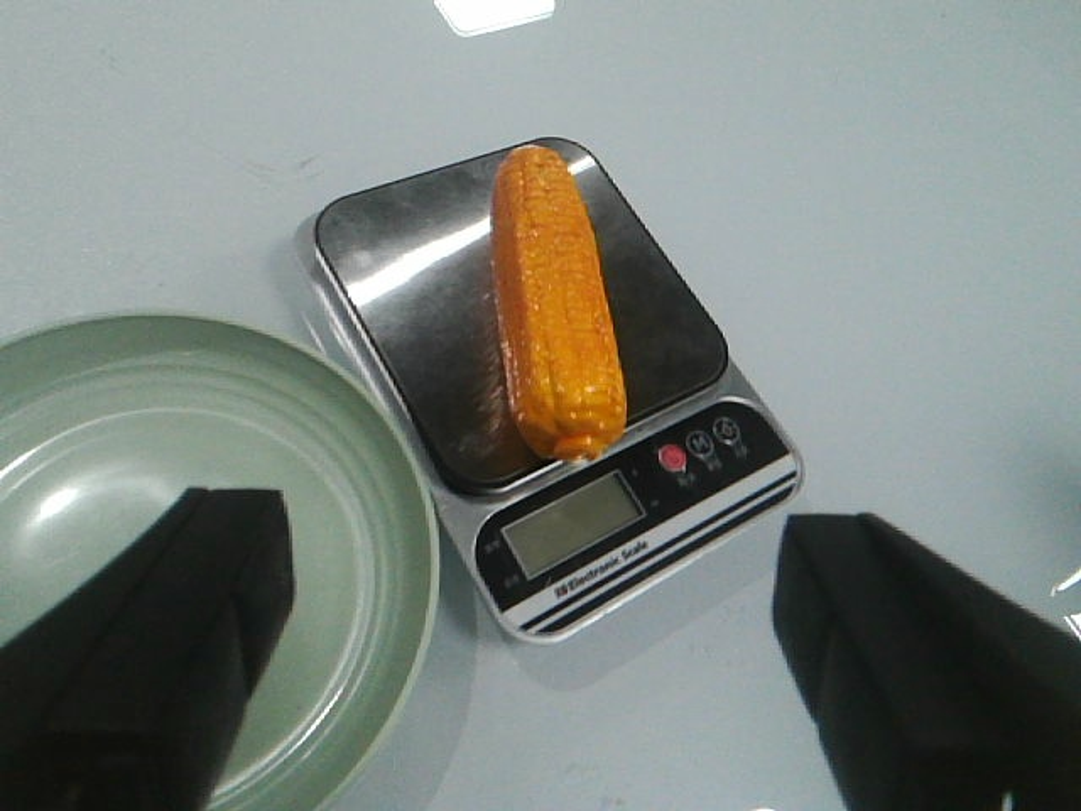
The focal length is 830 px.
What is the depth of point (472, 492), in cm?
30.2
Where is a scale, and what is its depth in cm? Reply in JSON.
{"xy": [561, 541], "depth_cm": 30.8}
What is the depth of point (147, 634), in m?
0.080
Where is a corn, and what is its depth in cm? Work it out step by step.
Pixel: (558, 337)
Endpoints: (498, 311), (605, 295)
Apparent span = √((605 − 498)² + (311 − 295)²) = 108 px
Physical span ≈ 4.0 cm
Depth = focal length × physical span / apparent span = 830 × 4.0 / 108 = 30.7 cm
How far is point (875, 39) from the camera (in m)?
0.539
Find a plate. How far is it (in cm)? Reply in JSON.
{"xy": [125, 409], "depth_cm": 31.4}
